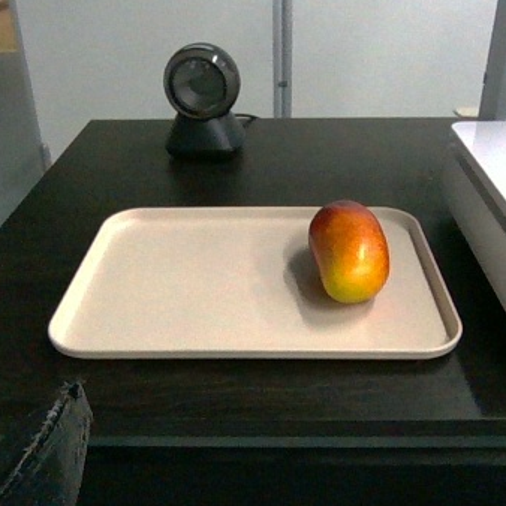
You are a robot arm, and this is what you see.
Would the dark red mango near [349, 250] remain out ahead of the end effector after it moves 0.2 meters forward? yes
To center the gripper on the beige tray near [187, 304], go left or right? left
In the photo, does the dark red mango near [349, 250] appear to the left of the hand? no
